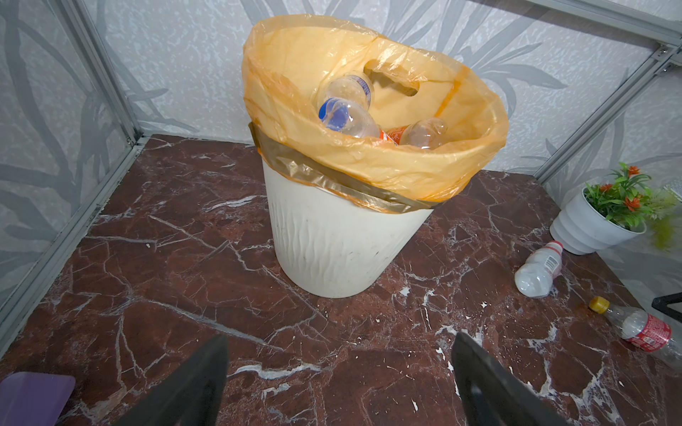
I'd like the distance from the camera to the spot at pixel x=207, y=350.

8.2 cm

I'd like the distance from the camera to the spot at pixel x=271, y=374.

32.4 cm

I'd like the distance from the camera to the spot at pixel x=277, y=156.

21.3 cm

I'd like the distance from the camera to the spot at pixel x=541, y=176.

78.9 cm

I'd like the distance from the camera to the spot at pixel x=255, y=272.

40.6 cm

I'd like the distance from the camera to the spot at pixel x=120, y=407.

27.8 cm

